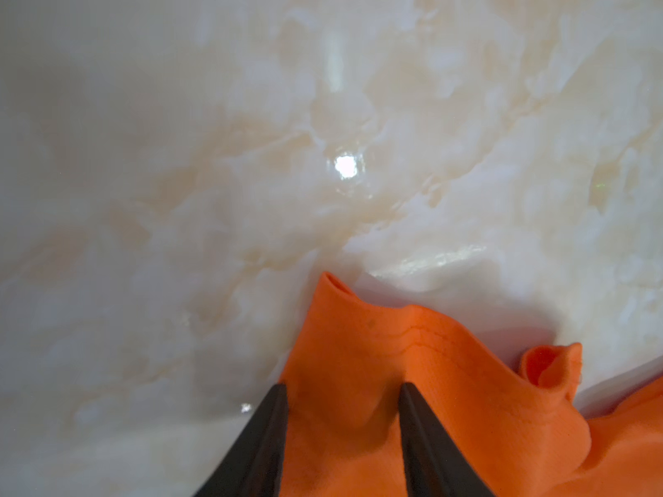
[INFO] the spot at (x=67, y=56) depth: 6.8 centimetres
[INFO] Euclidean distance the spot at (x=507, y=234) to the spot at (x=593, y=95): 5.7 centimetres
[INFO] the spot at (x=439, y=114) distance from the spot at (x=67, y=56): 9.9 centimetres
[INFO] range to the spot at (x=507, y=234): 10.4 centimetres
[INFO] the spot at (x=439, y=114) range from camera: 8.8 centimetres
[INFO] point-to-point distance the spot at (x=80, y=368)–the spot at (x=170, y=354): 2.3 centimetres
